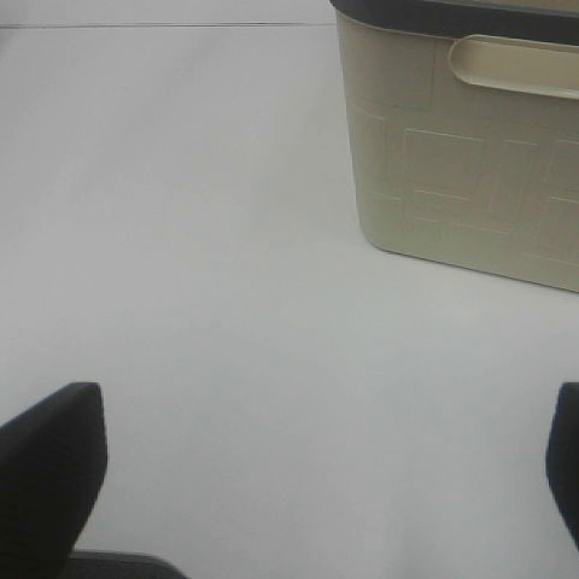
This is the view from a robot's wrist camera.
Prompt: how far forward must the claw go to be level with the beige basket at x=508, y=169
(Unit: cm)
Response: 25.1

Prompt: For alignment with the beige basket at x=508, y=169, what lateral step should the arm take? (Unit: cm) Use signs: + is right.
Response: +11.2

